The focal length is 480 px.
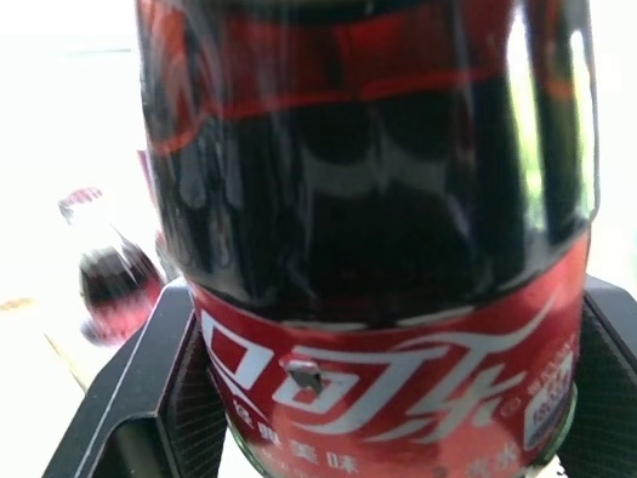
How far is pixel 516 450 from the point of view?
0.057 m

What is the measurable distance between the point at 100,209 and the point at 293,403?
25.9 centimetres

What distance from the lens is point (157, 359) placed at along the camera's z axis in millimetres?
62

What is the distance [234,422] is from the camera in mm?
62

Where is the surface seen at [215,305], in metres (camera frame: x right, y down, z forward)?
(-0.012, 0.008, 0.054)

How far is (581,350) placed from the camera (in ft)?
0.218

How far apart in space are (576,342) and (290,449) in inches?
1.46

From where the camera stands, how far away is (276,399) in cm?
5.5

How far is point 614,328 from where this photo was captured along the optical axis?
0.064 metres

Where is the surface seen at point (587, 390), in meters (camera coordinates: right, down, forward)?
(0.037, 0.021, 0.066)

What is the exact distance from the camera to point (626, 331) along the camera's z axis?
2.50 inches

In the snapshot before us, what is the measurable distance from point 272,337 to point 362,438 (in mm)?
15

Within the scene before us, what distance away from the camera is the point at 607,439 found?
2.48 inches

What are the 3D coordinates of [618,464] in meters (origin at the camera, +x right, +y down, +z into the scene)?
(0.038, 0.029, 0.061)

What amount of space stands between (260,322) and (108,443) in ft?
0.073

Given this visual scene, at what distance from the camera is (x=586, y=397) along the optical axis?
0.217 ft

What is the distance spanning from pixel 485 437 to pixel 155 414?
38 millimetres

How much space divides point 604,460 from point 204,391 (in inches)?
2.12
